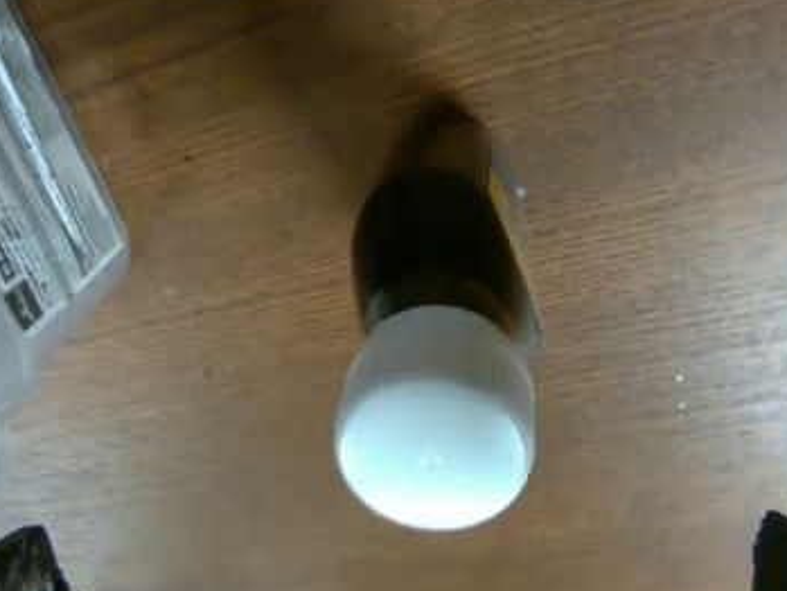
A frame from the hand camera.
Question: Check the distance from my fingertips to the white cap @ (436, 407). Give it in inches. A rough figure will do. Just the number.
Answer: 1

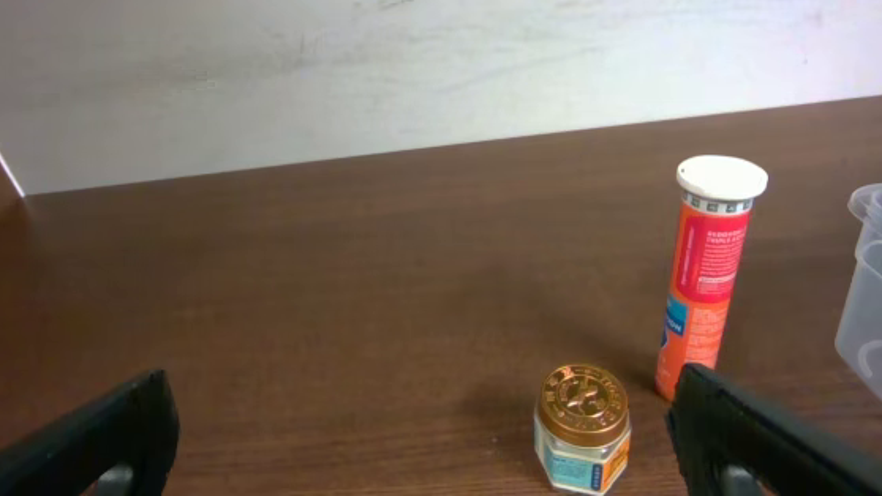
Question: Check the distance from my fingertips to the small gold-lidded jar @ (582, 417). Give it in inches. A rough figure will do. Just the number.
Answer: 6

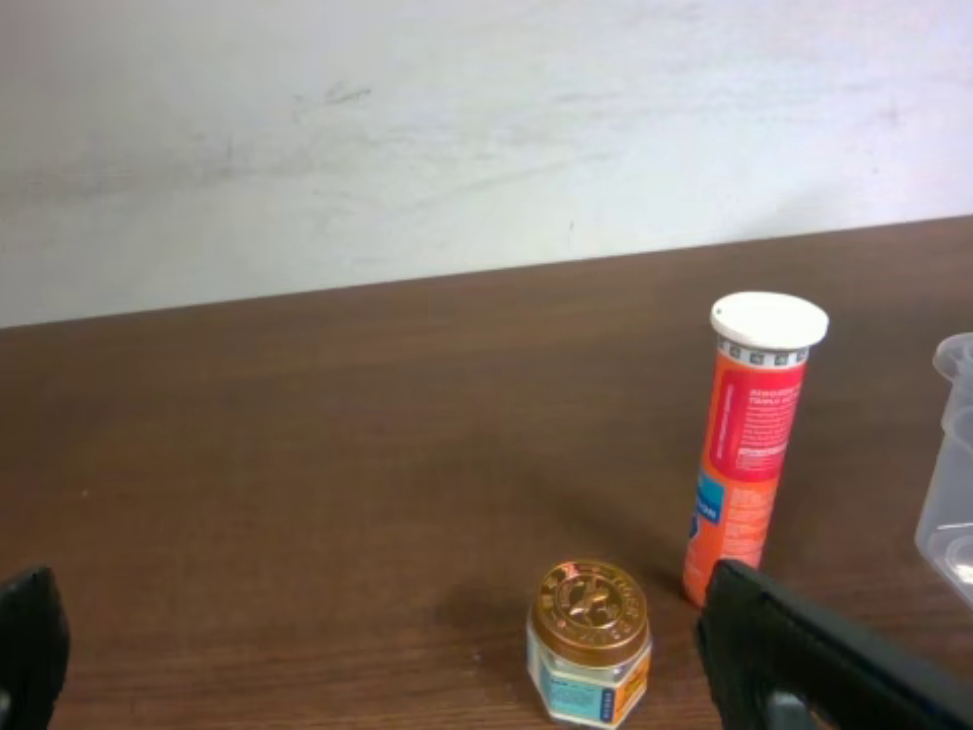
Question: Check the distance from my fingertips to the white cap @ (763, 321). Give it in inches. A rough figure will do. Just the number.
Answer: 7

